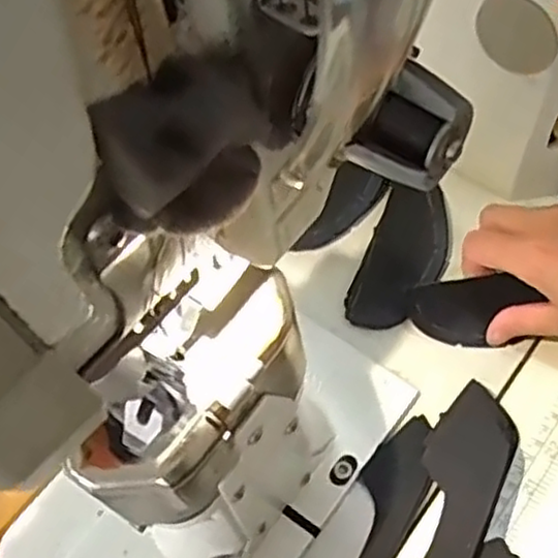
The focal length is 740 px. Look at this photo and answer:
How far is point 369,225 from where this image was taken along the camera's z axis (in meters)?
0.483

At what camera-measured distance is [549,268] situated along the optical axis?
1.261 feet

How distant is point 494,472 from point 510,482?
0.033 m

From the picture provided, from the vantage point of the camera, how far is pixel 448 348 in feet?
1.446

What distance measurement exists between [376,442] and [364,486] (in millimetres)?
25

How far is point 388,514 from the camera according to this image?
0.395m

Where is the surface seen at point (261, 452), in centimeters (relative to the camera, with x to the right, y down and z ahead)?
(-0.8, 9.5, 40.6)

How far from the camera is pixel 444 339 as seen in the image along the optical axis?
44.4cm

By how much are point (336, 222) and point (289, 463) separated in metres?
0.161

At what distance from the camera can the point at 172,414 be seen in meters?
0.272

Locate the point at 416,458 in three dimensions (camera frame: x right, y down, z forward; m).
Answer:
(0.078, 0.102, 0.407)

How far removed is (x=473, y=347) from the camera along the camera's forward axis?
1.444ft

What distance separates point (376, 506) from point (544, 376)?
0.417 feet

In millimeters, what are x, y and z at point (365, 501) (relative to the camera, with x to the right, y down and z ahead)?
(48, 123, 398)

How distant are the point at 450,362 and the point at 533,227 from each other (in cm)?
9.6

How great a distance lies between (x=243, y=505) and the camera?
394 millimetres

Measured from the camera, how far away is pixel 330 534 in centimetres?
39.1
